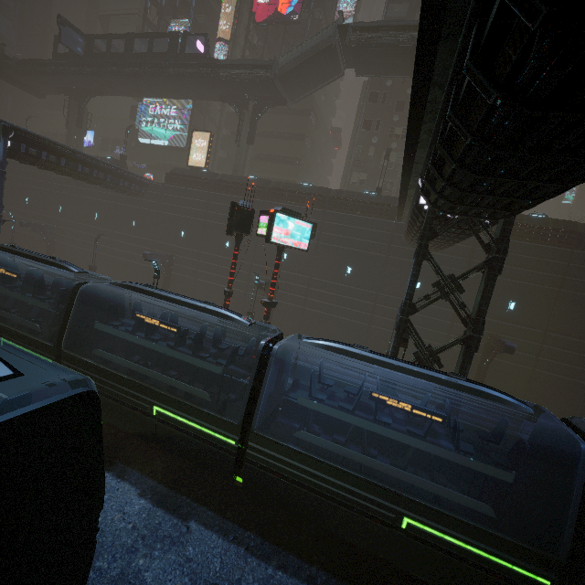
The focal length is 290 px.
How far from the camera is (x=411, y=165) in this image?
12.0m

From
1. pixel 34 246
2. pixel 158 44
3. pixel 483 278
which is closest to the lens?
pixel 483 278

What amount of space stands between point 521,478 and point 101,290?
1537 centimetres

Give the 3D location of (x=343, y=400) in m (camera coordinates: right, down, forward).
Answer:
(1.54, 3.30, 8.91)

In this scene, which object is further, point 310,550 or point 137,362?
point 137,362

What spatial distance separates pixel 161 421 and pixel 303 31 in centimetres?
4651

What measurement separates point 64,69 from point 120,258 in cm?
2454

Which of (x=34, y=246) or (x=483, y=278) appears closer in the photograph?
(x=483, y=278)

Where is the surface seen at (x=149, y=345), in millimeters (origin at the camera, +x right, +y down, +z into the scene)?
(-5043, 1885, 10312)

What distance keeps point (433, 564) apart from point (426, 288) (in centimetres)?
1902

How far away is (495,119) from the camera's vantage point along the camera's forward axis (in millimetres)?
4605

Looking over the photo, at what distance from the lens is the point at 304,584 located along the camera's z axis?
7.96m

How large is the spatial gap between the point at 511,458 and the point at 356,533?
183 inches

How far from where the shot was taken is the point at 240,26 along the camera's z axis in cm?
4397

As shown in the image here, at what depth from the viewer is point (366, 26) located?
24047 mm

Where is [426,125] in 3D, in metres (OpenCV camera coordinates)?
(3.98, -4.96, 8.70)

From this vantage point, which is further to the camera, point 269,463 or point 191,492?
point 191,492

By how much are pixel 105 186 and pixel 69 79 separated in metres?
21.4

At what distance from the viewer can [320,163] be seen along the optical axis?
46.2 m

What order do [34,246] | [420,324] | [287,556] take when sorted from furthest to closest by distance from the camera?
[34,246]
[420,324]
[287,556]

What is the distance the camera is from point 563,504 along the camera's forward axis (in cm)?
686

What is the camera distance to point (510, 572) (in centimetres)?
695

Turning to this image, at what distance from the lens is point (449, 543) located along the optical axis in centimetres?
734
